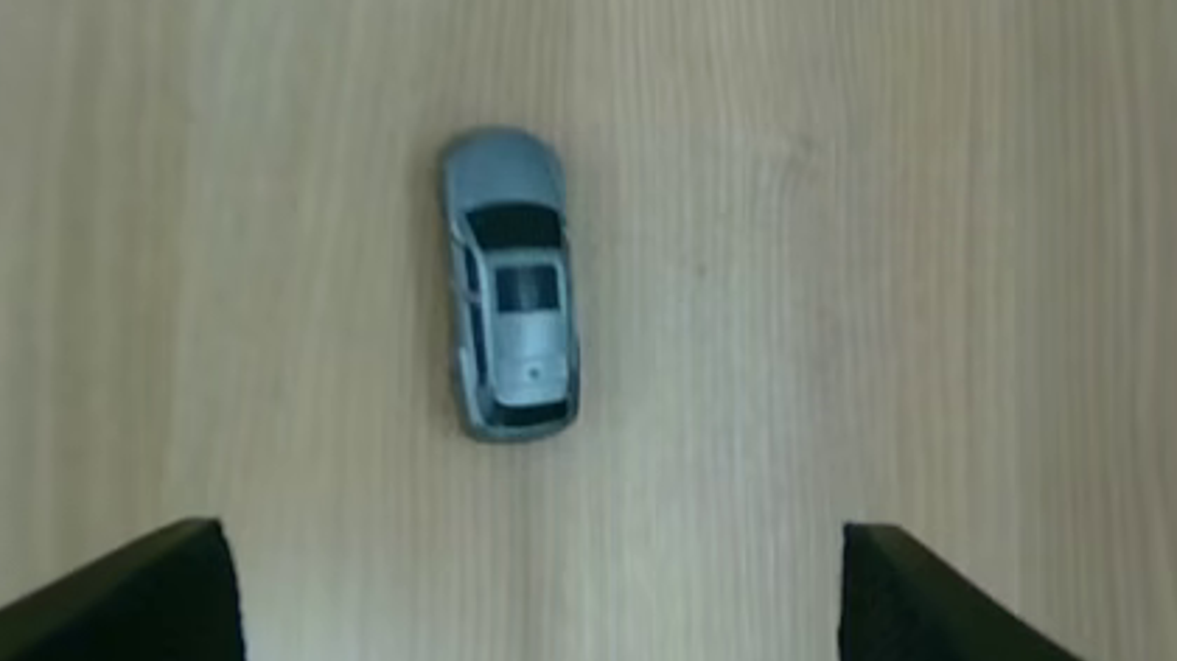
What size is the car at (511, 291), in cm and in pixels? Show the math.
Real size ≈ 6.8 cm
Opposite edges: (499, 126), (522, 439)
Apparent size = sqrt((522 - 499)^2 + (439 - 126)^2) = 314 px
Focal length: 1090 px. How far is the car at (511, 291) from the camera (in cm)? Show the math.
Depth = focal length * real size / apparent size = 1090 * 6.8 / 314 = 23.6 cm
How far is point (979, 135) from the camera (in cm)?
29.8
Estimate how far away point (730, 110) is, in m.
0.27
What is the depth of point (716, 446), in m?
0.26
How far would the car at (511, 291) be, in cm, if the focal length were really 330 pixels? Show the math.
Depth = focal length * real size / apparent size = 330 * 6.8 / 314 = 7.1 cm
